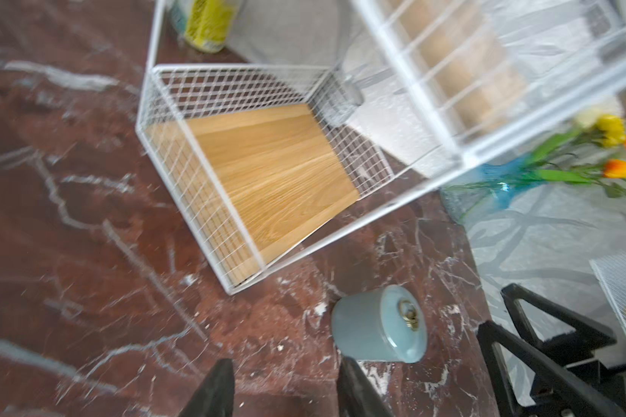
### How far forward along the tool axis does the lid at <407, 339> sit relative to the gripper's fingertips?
13.4 centimeters.

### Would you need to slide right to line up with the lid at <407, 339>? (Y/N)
Y.

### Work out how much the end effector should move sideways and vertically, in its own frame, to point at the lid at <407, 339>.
Right by 13.3 centimeters; down by 14.2 centimeters.

